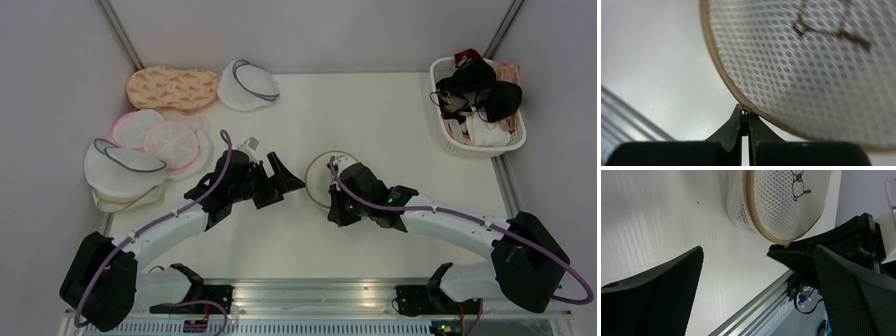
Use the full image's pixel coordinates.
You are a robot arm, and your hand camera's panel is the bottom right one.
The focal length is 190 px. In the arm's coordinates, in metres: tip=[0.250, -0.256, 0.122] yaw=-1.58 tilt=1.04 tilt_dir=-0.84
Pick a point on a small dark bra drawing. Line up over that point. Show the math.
Small dark bra drawing: at (798, 178)
Going straight down, the gripper lands at: (679, 226)
Gap right in the picture ≈ 0.098 m
Gap up in the picture ≈ 0.052 m
Picture right, in the arm's axes = (cos(yaw), sin(yaw)) = (cos(-1.58), sin(-1.58)) = (-0.009, -1.000)
Picture up, in the arm's axes = (-sin(yaw), cos(yaw)) = (1.000, -0.009)
Move = gap right × picture right + gap up × picture up = 0.098 × (-0.009, -1.000) + 0.052 × (1.000, -0.009) = (0.051, -0.098) m
Target = tip + move = (0.250, -0.256) + (0.051, -0.098) = (0.301, -0.354) m
Length of the move = √(0.051² + (-0.098)²) = 0.110 m
Lined up to begin with (within 0.02 m)? 0.110 ≥ 0.02, so no
